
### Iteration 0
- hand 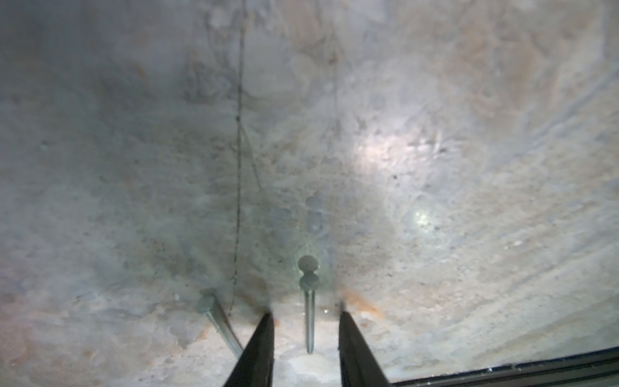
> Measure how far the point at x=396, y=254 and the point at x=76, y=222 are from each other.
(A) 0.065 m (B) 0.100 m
B
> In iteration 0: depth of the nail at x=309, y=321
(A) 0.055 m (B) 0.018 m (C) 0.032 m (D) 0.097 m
D

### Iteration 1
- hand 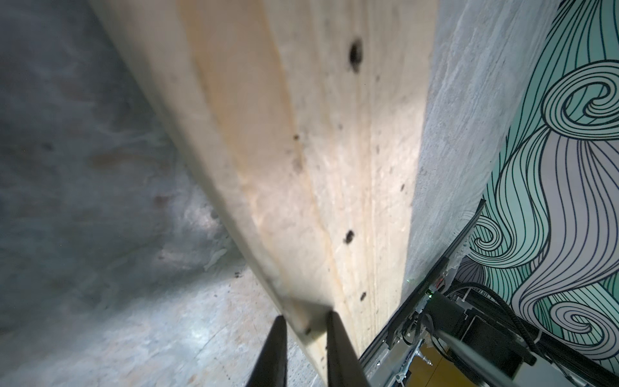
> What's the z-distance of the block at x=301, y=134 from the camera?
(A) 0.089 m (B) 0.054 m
B

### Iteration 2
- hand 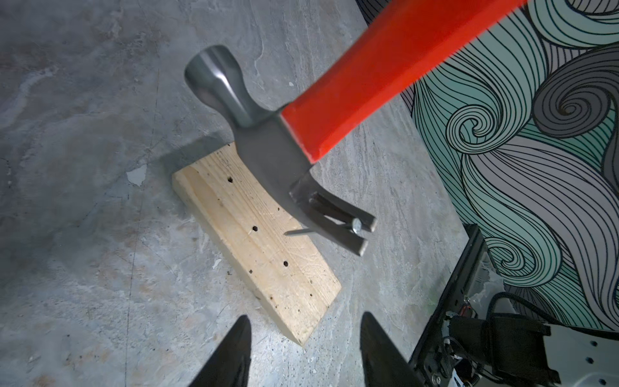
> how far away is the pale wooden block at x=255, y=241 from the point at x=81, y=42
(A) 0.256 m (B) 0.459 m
A
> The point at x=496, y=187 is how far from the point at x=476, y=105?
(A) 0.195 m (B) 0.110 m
A
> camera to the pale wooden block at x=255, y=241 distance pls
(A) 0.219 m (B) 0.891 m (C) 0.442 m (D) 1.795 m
A
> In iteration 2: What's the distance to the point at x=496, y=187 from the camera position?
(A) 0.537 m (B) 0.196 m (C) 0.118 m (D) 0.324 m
A
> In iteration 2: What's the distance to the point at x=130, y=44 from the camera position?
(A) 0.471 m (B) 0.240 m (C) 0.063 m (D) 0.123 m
B
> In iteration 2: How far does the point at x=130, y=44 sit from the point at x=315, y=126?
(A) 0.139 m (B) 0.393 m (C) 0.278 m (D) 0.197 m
C
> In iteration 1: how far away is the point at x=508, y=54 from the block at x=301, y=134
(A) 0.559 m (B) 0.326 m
B
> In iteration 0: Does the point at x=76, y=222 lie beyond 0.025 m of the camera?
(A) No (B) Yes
B
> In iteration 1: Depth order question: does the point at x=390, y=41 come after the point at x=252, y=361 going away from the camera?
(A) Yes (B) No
B
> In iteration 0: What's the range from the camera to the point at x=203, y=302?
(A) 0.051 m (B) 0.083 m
B
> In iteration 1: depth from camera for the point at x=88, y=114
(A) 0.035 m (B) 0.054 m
B
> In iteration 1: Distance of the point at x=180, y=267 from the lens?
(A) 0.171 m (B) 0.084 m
B
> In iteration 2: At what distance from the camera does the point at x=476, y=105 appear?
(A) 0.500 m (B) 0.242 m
A
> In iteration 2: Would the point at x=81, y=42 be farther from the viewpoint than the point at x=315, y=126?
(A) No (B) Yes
B
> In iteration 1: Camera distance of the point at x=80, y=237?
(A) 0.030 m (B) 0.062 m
B
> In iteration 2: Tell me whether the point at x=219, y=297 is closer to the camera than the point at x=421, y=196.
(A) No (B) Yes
B
